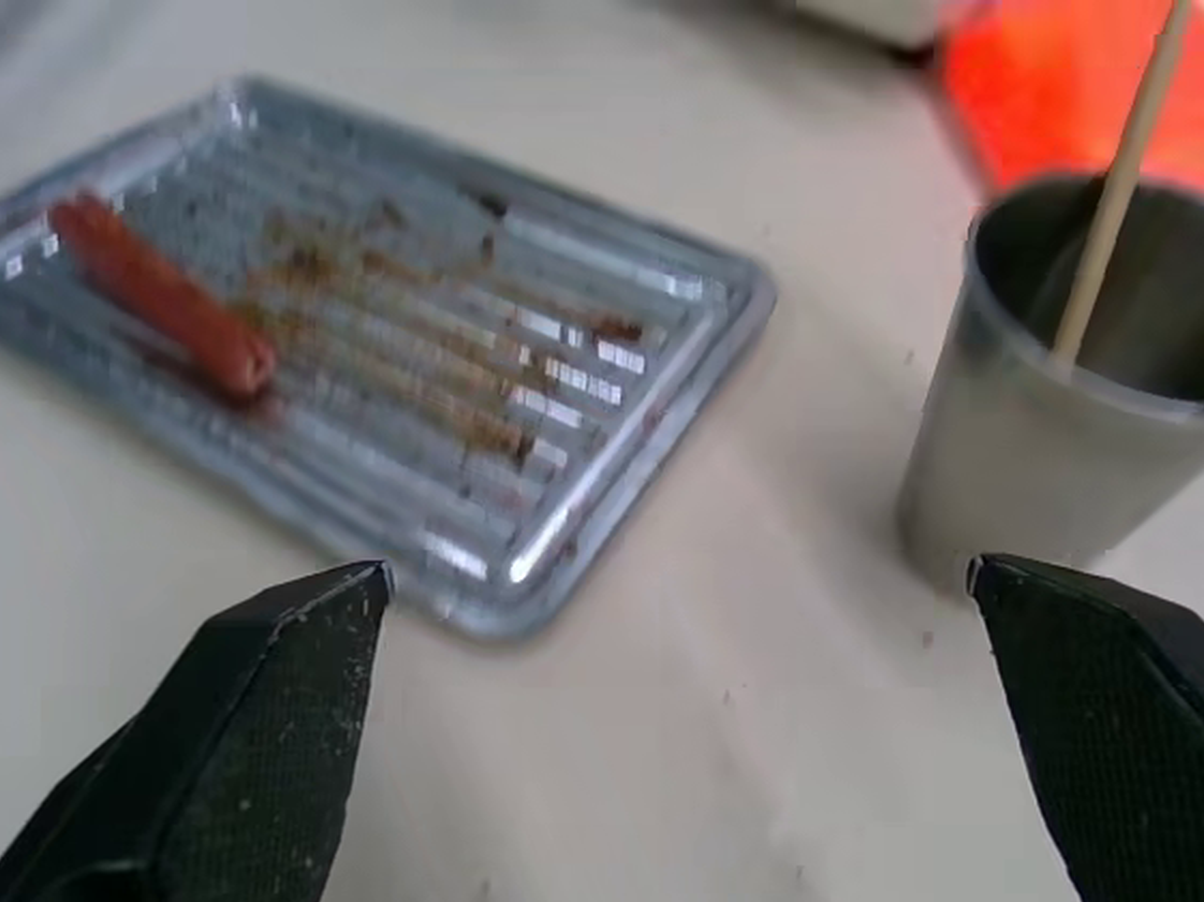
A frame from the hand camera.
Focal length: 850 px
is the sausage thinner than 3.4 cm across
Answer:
Yes
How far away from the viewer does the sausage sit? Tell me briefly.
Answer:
That's 23.3 cm.
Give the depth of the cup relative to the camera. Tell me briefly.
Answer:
That's 13.5 cm.
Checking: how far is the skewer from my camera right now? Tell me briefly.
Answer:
Close to 15.4 cm.
